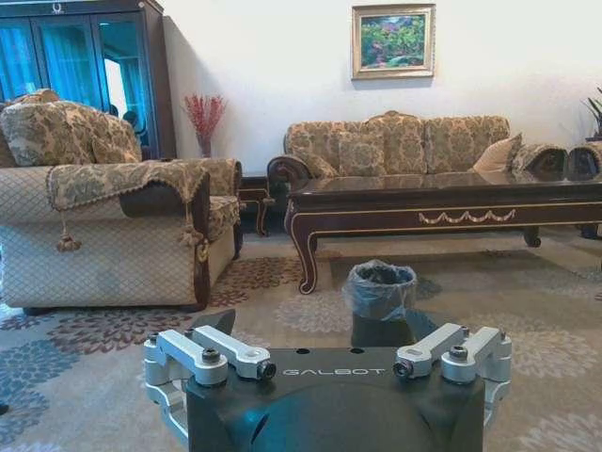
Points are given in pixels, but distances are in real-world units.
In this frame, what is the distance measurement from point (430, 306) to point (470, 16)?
3.131m

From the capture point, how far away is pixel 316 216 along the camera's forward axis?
176.9cm

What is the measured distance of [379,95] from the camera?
3620mm

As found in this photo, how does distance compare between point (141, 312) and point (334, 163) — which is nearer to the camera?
point (141, 312)

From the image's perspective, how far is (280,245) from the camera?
9.305 ft

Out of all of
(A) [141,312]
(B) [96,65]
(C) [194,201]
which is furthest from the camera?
(B) [96,65]

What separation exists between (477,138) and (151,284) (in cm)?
302.6

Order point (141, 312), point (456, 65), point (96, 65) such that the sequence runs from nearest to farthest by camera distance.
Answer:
point (141, 312) → point (96, 65) → point (456, 65)

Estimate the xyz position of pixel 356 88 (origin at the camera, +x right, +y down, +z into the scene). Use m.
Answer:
(0.518, -1.388, 3.611)

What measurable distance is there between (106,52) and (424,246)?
3163mm

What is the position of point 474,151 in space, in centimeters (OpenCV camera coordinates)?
(155.7, -72.6, 335.0)

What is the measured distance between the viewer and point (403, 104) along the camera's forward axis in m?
3.630

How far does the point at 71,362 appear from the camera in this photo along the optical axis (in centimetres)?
130.0

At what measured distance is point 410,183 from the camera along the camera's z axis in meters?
1.883

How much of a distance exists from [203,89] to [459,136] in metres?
2.471

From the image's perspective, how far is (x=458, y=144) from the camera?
11.004ft

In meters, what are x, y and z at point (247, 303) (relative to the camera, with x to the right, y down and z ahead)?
(-0.262, 0.345, 1.766)

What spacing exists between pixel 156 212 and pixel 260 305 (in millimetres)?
628

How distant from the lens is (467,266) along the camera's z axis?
2156 mm

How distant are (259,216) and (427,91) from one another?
2.076 meters

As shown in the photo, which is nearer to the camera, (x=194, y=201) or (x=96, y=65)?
(x=194, y=201)

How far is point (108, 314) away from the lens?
1.677m

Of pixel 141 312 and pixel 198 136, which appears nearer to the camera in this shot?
pixel 141 312
